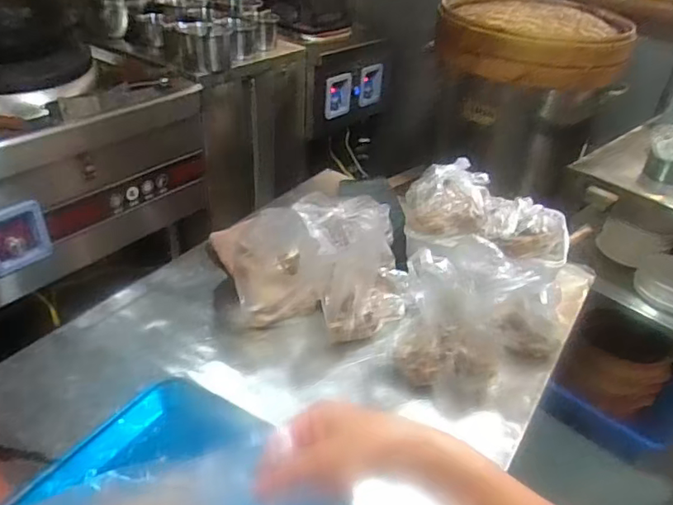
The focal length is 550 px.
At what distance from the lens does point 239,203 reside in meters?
2.17

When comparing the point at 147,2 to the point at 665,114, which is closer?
the point at 665,114

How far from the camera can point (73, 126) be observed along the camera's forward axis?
4.484ft

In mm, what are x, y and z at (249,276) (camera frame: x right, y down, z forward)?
(-125, 35, 804)

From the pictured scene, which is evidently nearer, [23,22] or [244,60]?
[23,22]

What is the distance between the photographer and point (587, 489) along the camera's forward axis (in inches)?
76.43

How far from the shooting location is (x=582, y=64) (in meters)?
1.36

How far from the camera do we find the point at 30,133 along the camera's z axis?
4.456 ft

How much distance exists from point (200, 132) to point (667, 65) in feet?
4.84

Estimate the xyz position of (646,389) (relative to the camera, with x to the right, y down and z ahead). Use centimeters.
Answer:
(107.0, 47.4, 181.5)

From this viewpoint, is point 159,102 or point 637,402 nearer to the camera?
point 159,102

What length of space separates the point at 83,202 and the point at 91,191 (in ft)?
0.12

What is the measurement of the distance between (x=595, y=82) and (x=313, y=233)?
1.11m

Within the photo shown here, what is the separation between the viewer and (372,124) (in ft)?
8.75

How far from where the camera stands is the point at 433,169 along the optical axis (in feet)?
3.05

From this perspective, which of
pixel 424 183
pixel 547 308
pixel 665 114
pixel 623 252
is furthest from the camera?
pixel 665 114

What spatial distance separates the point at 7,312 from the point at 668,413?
6.804ft

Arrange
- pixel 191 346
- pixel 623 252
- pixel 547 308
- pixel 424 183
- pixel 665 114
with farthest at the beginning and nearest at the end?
pixel 665 114 > pixel 623 252 > pixel 424 183 > pixel 191 346 > pixel 547 308

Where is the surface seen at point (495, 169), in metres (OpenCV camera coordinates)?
(0.512, -0.269, 1.739)

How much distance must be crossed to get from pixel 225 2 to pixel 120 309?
5.271 ft

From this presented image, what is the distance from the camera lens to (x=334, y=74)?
2.19 meters

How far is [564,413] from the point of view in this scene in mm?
1911

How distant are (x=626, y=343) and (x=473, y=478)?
1.73 meters
